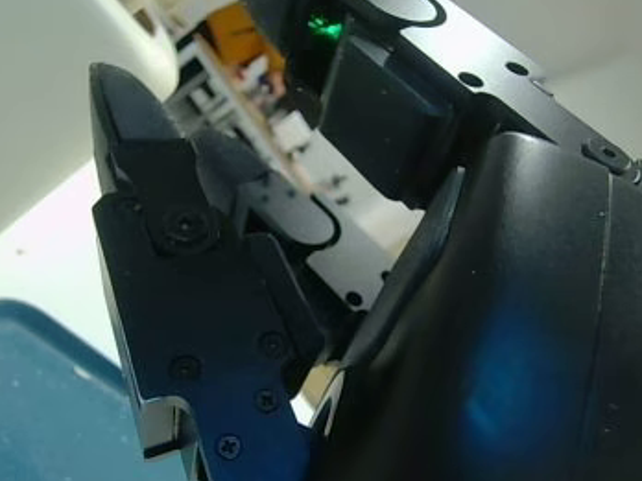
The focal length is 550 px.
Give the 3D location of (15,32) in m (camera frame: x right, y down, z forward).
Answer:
(-0.096, -0.066, 0.176)

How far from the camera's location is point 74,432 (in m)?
0.292

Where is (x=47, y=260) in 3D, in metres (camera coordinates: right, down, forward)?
(-0.188, 0.014, 0.378)

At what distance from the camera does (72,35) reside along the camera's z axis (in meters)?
0.182

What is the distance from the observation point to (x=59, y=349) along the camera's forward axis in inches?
12.56

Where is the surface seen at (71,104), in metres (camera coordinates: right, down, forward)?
(-0.086, -0.047, 0.192)

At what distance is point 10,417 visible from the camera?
0.261m

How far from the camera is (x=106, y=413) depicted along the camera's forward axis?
324mm

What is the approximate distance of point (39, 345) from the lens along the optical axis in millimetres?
308

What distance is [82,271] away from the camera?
0.409 meters

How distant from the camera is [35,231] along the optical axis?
1.280 feet

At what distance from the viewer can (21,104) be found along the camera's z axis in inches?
7.36
